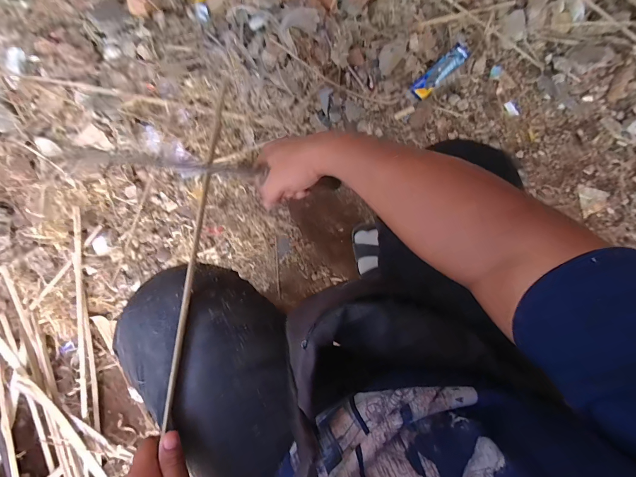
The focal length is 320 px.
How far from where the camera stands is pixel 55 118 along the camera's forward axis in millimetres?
836

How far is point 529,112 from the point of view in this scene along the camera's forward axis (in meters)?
0.85

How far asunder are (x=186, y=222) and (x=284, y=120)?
358 mm

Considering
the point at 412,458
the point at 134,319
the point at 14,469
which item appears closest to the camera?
the point at 412,458

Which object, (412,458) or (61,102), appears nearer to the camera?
(412,458)

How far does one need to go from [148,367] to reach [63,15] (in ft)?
3.50

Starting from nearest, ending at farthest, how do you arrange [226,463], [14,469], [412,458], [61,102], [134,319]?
[412,458] < [226,463] < [134,319] < [14,469] < [61,102]

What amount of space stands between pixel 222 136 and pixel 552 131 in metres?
0.84

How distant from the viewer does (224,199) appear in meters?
0.82

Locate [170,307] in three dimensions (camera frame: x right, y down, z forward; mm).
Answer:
(-173, 81, 381)

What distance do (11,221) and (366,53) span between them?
1.00m

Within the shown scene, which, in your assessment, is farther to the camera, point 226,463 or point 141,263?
point 141,263

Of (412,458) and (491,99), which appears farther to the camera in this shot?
(491,99)

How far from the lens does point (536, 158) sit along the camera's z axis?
81.8cm

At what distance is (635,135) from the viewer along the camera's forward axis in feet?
2.67

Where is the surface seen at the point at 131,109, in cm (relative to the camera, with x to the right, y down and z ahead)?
(-47.0, -32.4, 81.6)

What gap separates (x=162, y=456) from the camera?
0.32 m

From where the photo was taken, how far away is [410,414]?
261 mm

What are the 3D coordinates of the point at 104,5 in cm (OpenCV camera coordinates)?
(-60.4, -65.8, 91.5)

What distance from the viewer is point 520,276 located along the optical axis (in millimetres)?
249

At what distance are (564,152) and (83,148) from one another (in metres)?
1.21

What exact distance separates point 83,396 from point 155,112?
0.69 metres

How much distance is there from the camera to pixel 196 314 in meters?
0.37
